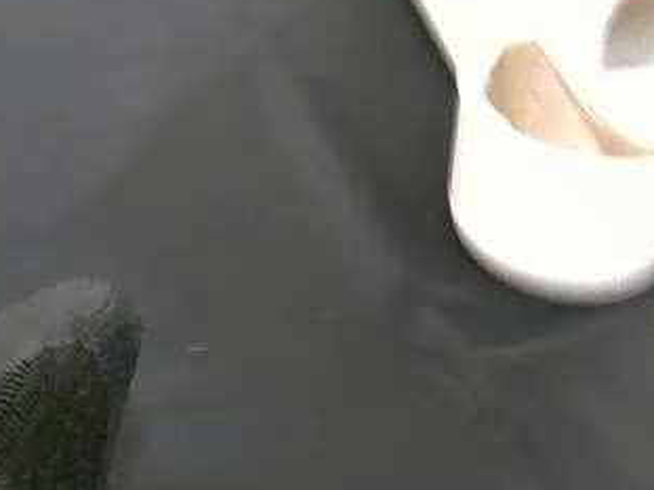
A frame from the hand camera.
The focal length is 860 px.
the point at column 425, row 215 z distance from camera (inches) = 10.5
dist the point at column 425, row 215 to the point at column 453, row 364 (inches) = 2.1
measured distance the point at column 55, row 444 to the point at column 350, row 226 (inches) = 7.5
the point at column 51, row 352 to the point at column 278, row 167 dist (inches) = 7.9
sensor-to-point at column 453, row 364 distance (inches) = 9.2
greater camera distance (the point at column 350, row 226, the point at column 95, row 419) = point at column 350, row 226
